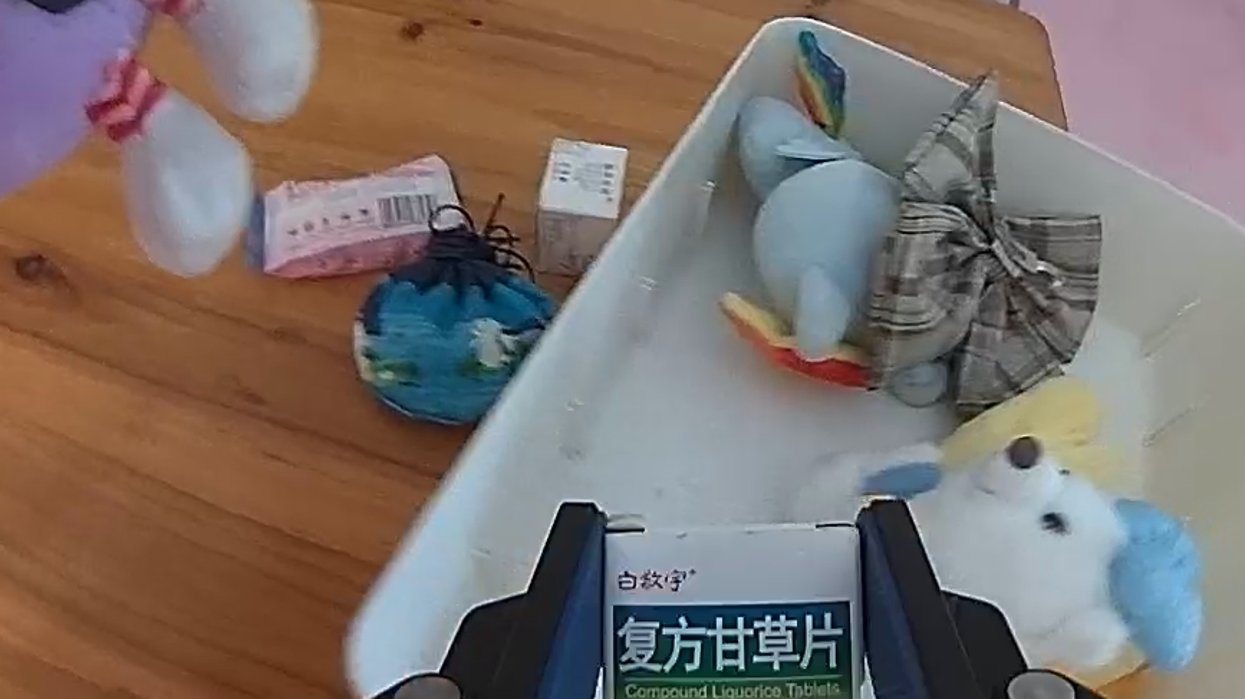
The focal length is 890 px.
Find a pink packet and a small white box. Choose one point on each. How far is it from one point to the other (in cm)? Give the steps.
Pink packet: at (358, 216), depth: about 33.0 cm
Small white box: at (580, 204), depth: about 33.9 cm
Offset in the image plane: about 9.0 cm
Depth offset = 33.9 - 33.0 = 0.9 cm
Total distance = sqrt(offset in the image plane^2 + depth offset^2) = sqrt(9.0^2 + 0.9^2) = 9.0 cm
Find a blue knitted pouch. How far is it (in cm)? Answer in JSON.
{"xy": [454, 345], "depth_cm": 29.4}
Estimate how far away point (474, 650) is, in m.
0.084
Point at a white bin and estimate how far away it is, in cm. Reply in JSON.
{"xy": [566, 333], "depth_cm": 25.1}
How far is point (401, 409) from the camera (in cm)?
29.5
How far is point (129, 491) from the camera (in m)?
0.264
